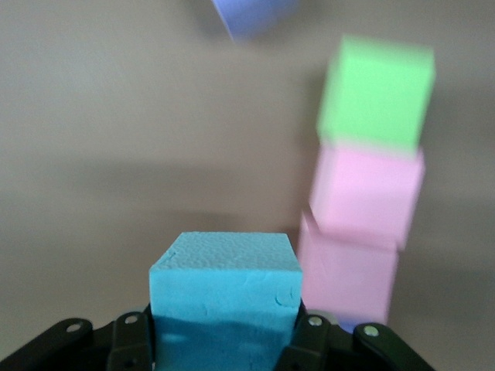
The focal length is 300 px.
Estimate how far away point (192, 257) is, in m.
0.128
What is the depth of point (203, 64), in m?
0.255
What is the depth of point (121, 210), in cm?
28.6
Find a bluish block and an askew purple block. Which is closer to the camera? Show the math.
Bluish block: pixel (226, 289), depth ≈ 11.4 cm
Askew purple block: pixel (246, 18), depth ≈ 23.3 cm
Comparison: 11.4 < 23.3
Closer to the camera: bluish block
